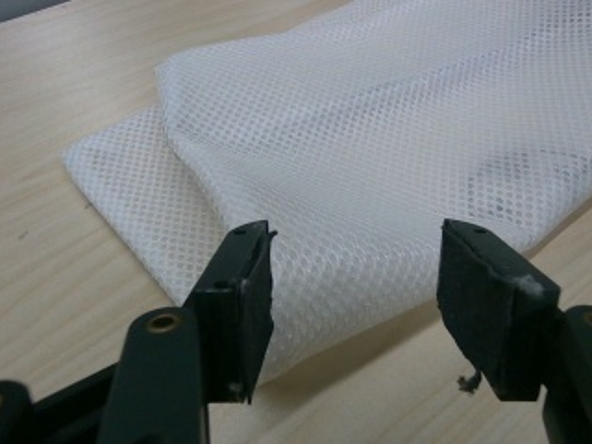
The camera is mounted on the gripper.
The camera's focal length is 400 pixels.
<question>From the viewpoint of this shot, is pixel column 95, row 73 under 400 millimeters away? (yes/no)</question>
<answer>Yes.</answer>
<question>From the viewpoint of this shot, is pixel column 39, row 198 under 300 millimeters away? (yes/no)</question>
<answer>Yes.</answer>
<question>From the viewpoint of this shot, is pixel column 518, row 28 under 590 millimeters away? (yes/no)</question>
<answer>Yes.</answer>
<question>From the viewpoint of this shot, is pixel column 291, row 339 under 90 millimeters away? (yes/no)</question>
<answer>No.</answer>
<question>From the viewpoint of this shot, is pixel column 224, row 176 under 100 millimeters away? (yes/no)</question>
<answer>No.</answer>
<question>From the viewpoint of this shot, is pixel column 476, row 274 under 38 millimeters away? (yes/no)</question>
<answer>No.</answer>
